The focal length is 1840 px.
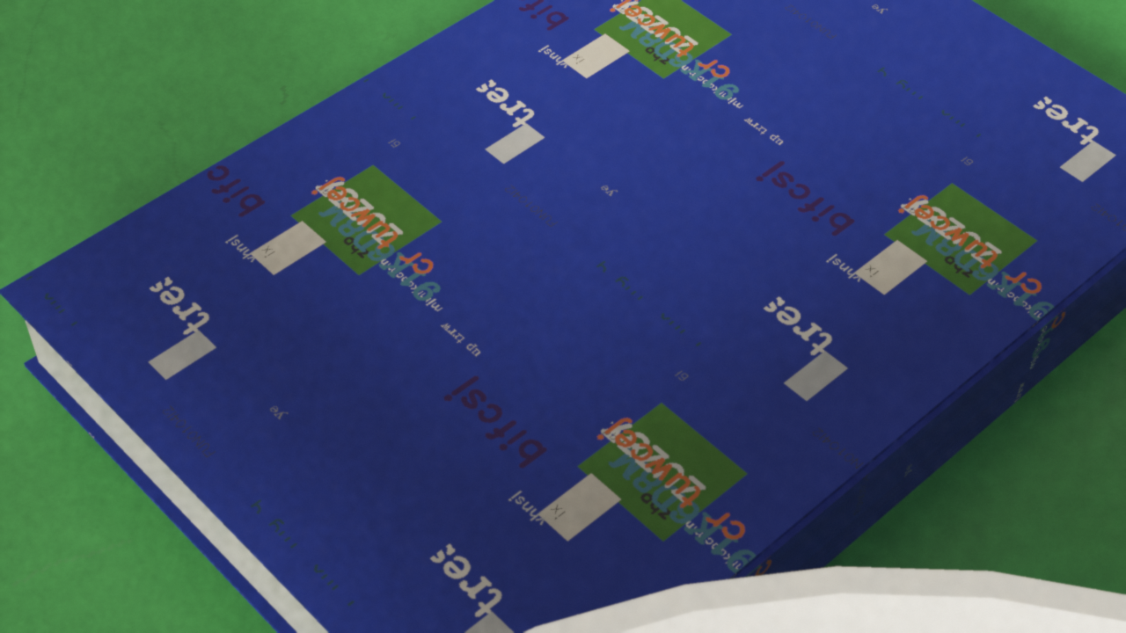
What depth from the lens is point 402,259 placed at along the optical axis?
0.304m

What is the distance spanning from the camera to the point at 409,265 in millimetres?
303

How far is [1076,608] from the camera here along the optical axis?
0.174 m

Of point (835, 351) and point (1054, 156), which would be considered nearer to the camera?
point (835, 351)

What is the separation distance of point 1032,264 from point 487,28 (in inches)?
4.26

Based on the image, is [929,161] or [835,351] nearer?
[835,351]

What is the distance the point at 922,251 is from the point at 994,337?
2.1 cm

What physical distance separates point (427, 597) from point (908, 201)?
0.363 feet

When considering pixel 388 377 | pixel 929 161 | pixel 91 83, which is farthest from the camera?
pixel 91 83

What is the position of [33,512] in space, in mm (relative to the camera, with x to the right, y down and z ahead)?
(-85, 31, 294)

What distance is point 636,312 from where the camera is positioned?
0.297m

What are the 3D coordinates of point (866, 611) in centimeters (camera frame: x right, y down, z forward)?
(2.9, 2.8, 17.7)

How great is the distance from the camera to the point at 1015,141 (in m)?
0.323

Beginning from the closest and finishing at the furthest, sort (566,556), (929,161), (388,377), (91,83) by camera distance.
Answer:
(566,556)
(388,377)
(929,161)
(91,83)

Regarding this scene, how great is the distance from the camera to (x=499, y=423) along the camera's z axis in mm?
282

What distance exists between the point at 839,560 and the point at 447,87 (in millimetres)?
110

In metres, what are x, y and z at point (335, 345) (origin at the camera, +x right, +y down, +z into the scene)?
(-0.036, 0.005, 0.292)

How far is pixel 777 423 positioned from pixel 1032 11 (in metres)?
0.138

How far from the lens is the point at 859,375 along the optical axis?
0.288m

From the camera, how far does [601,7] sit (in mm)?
345

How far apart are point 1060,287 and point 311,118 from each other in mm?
131

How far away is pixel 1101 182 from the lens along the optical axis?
31.7 centimetres
